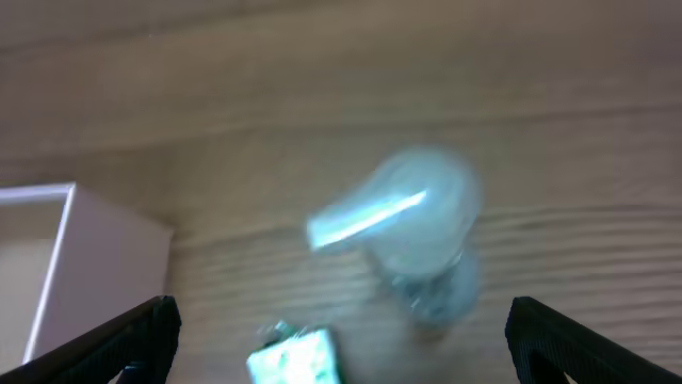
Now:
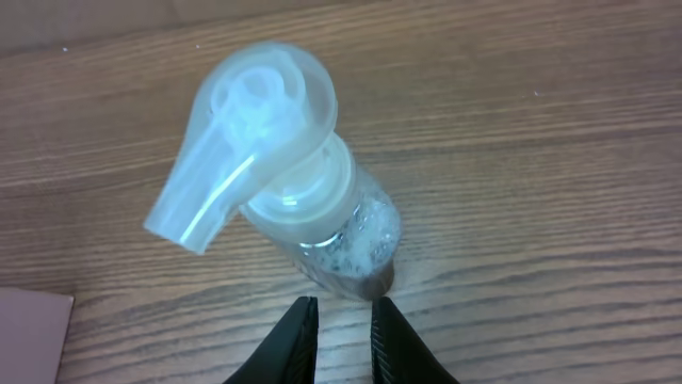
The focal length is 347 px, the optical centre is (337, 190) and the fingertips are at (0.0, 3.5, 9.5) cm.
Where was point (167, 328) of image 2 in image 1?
[247, 255]
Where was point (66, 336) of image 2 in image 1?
[169, 258]
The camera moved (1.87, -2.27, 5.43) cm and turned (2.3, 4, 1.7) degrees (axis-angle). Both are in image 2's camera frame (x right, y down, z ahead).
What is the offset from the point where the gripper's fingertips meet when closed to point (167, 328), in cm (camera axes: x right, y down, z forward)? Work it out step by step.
In image 1: (247, 255)
Lens distortion: small
With the camera's turn undone = (247, 255) rotated by (-2.3, -4, -1.7) degrees = (222, 274)
Parallax in x = 222 - 167 = 55 px
Pixels from centre = 222 - 337 = -115 px
Depth = (focal length * move right - pixels from centre * move ahead) / parallax = (347 * 1.87 - (-115) * 5.43) / 55 = (648.89 - (-624.45)) / 55 = 1273.34 / 55 = 23.2 cm
Right of the camera = (x - centre x) * depth / focal length = (167 - 337) * 23.2 / 347 = -11.4 cm
Down from the camera = (y - centre y) * depth / focal length = (328 - 190) * 23.2 / 347 = 9.2 cm
From the fingertips = (right, down, depth) - fingertips = (-11.4, 9.2, 23.2) - (0.0, 3.5, 9.5) = (-11.4, 5.7, 13.7) cm
Would closing now pinch that exact spot? no
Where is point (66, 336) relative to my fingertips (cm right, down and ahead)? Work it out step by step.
In image 1: (169, 258)
Lens distortion: small
With the camera's turn undone = (169, 258) rotated by (-2.3, -4, -1.7) degrees = (139, 281)
Parallax in x = 139 - 66 = 73 px
Pixels from centre = 139 - 337 = -198 px
Depth = (focal length * move right - pixels from centre * move ahead) / parallax = (347 * 1.87 - (-198) * 5.43) / 73 = (648.89 - (-1075.14)) / 73 = 1724.03 / 73 = 23.6 cm
Right of the camera: about -18.7 cm
Down from the camera: about 10.1 cm
From the fingertips = (right, down, depth) - fingertips = (-18.7, 10.1, 23.6) - (0.0, 3.5, 9.5) = (-18.7, 6.6, 14.1) cm
Would closing now pinch that exact spot? no
